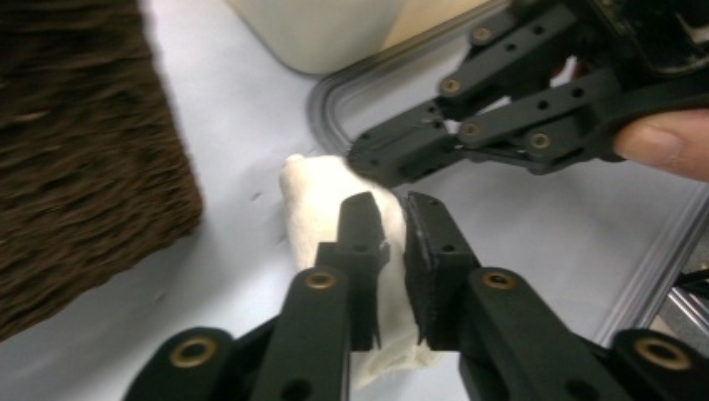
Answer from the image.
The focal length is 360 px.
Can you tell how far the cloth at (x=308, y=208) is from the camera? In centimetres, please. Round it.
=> Maybe 12 cm.
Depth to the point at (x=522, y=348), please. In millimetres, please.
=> Roughly 48 mm.
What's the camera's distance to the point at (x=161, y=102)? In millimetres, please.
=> I'd estimate 75 mm.
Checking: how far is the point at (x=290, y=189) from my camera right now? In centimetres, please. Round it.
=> That's 13 cm.
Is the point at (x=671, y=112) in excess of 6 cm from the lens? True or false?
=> True.
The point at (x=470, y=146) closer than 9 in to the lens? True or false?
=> True.
